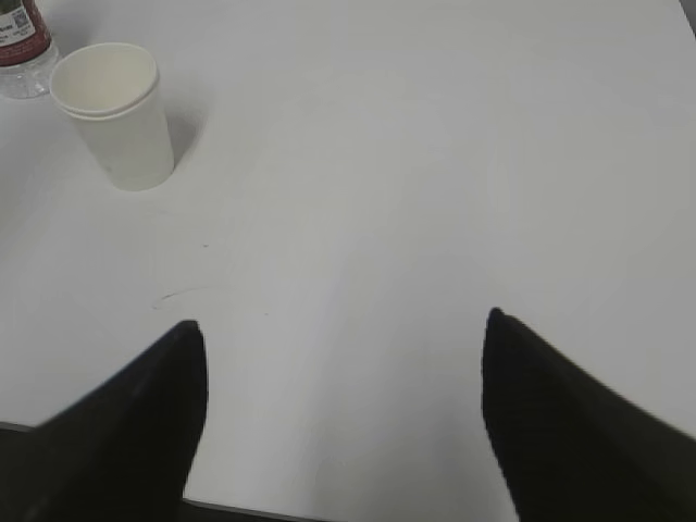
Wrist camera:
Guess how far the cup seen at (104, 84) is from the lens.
The depth is 38 cm.
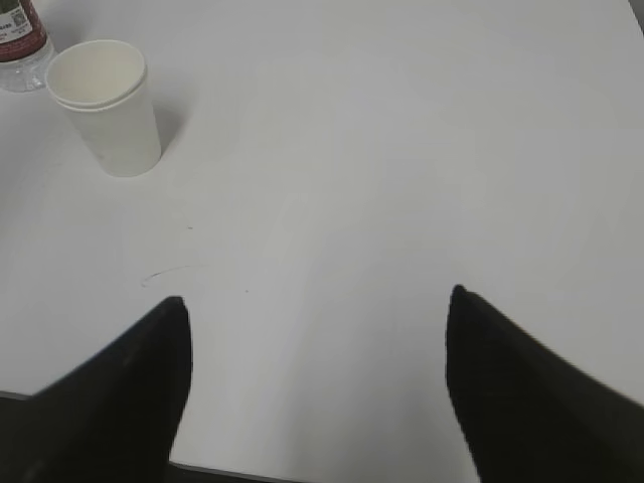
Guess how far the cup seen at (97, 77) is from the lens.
The depth is 38 cm.
